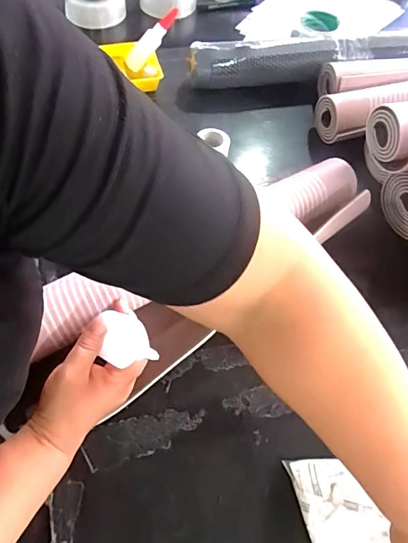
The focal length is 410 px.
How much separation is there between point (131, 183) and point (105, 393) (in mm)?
262

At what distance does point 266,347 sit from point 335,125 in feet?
1.66

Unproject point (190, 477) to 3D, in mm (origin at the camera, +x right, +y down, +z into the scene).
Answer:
(-15, 205, 441)

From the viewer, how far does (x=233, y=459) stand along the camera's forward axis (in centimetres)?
45.0

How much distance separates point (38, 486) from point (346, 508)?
279 mm

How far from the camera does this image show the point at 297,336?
25.7 centimetres

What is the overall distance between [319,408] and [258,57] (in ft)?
2.02

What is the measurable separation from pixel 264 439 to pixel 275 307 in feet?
0.86

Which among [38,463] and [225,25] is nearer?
[38,463]

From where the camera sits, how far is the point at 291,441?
1.511 feet

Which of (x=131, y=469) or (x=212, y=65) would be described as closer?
(x=131, y=469)

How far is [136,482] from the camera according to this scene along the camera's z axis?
0.43 meters

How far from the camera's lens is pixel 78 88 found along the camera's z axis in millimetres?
154

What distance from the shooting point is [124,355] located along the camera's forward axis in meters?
0.39

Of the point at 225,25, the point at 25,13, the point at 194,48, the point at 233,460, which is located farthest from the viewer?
the point at 225,25

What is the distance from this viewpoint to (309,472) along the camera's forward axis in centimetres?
43.8

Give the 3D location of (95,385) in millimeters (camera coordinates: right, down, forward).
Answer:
(-99, 102, 378)

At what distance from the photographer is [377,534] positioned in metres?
0.41

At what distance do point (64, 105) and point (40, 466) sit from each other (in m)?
0.33

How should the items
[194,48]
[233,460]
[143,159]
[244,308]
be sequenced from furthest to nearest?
[194,48] > [233,460] > [244,308] > [143,159]

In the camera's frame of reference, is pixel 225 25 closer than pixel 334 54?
No

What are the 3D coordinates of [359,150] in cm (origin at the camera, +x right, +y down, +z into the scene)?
(25.9, -20.4, 67.4)

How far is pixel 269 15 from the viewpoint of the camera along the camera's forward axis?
866 millimetres
